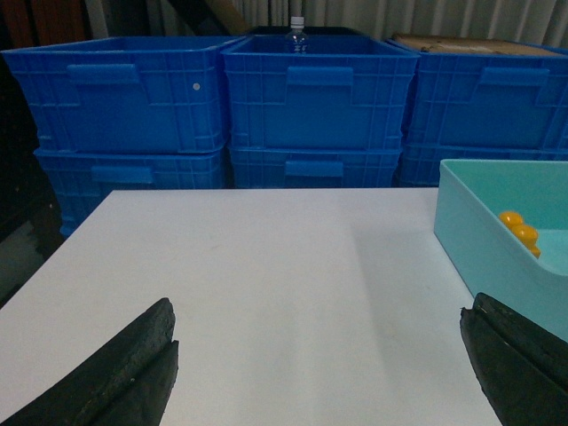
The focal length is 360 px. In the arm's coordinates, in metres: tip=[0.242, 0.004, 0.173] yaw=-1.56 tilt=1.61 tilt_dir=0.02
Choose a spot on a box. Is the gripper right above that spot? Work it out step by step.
Box: pixel (480, 222)
Where the gripper would land: below the image
Error right in the image ≈ 0.181 m
Error up in the image ≈ 0.245 m
Image right, in the arm's axes = (cos(yaw), sin(yaw)) = (cos(-1.56), sin(-1.56)) = (0.011, -1.000)
Image up, in the arm's axes = (-sin(yaw), cos(yaw)) = (1.000, 0.011)
Move = error right × image right + error up × image up = 0.181 × (0.011, -1.000) + 0.245 × (1.000, 0.011) = (0.247, -0.178) m
Goal = tip + move = (0.242, 0.004) + (0.247, -0.178) = (0.489, -0.174) m
Length of the move = √(0.247² + (-0.178)²) = 0.304 m
Lined up (within 0.02 m)? 0.304 ≥ 0.02, so no
